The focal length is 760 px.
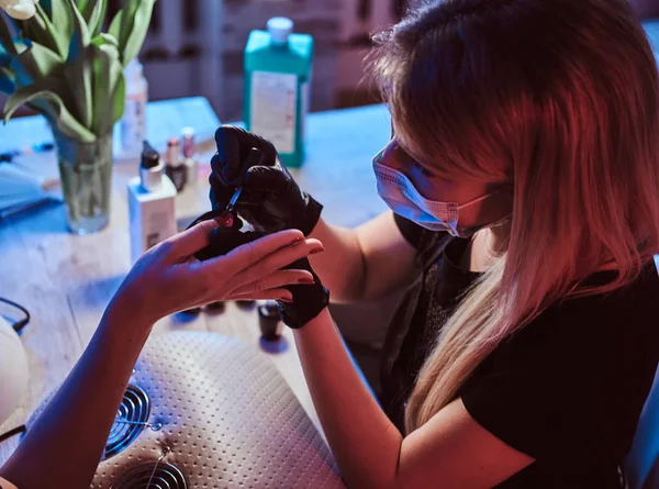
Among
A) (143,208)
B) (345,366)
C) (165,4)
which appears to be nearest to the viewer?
(345,366)

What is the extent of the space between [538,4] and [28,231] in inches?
31.4

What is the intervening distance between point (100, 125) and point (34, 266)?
0.22 metres

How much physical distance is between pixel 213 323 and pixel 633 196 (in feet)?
1.78

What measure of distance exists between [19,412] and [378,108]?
923 mm

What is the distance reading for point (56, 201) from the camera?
119cm

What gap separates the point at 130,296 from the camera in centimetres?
68

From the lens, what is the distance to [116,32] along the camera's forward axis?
1037mm

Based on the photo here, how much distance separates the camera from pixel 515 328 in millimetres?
764

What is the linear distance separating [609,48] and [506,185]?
0.15 metres

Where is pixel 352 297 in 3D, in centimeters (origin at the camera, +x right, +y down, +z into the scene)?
(3, 7, 106)

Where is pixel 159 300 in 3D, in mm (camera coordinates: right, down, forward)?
(-153, 51, 685)

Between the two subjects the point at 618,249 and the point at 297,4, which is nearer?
the point at 618,249

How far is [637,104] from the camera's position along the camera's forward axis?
687 mm

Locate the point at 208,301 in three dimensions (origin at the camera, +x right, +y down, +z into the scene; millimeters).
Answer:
(-115, 54, 716)

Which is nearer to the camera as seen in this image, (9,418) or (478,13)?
(478,13)

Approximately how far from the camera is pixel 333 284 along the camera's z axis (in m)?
1.03

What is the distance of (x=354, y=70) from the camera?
7.68 ft

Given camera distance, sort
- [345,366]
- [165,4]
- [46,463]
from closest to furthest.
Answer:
[46,463] → [345,366] → [165,4]

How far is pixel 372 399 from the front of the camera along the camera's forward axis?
0.82 m

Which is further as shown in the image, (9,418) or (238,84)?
(238,84)

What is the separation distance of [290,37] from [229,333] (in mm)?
509

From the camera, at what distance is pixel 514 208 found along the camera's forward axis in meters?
0.71
